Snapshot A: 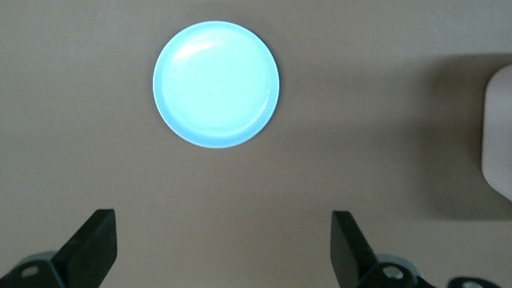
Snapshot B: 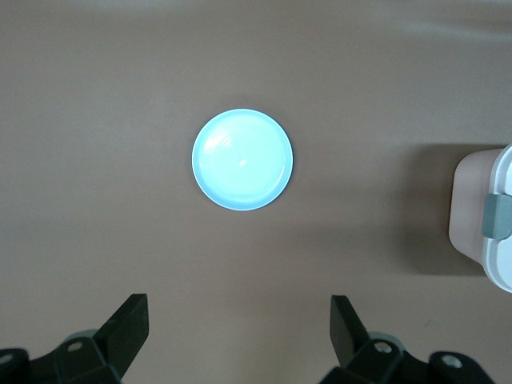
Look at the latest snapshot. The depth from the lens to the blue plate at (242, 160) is 58 centimetres.
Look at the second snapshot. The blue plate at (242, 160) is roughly 19 centimetres across.
